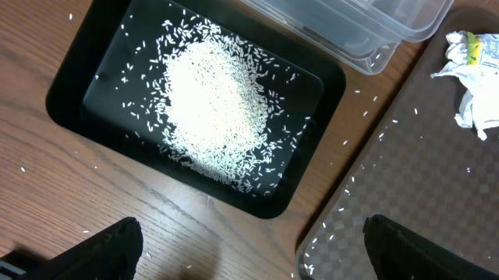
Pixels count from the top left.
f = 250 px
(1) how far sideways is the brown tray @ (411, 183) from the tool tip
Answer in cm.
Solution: right: 20.4
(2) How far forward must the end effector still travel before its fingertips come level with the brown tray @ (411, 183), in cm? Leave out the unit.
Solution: 19.4
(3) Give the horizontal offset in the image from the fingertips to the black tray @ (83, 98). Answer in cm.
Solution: left: 19.1
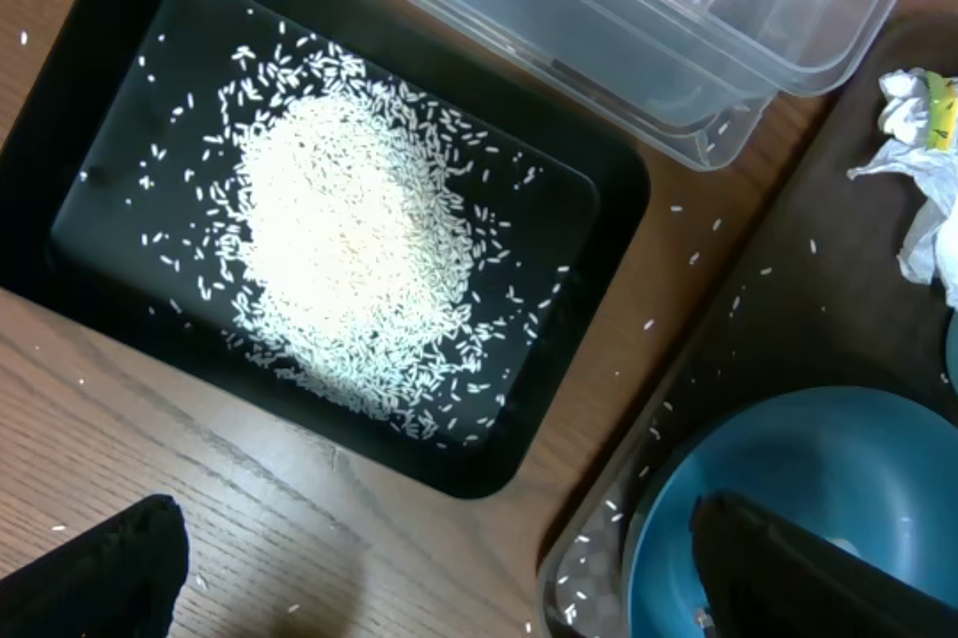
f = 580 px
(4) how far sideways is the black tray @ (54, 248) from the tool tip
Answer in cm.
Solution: left: 19.2
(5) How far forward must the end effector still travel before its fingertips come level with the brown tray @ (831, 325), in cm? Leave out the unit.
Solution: 21.5
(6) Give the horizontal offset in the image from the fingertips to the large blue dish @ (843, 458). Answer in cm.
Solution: right: 22.8
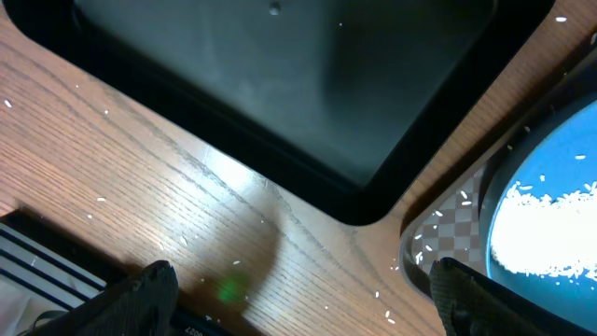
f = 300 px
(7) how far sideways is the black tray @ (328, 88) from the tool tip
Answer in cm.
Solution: right: 2.0
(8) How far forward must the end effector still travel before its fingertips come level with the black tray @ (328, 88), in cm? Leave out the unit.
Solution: 14.8
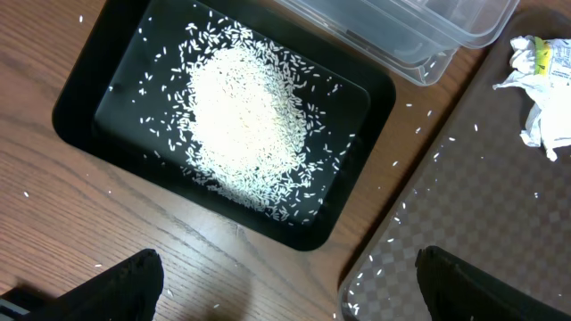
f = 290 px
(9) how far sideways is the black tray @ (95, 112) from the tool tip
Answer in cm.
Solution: left: 19.2
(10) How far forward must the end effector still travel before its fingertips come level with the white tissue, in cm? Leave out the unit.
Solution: 22.1
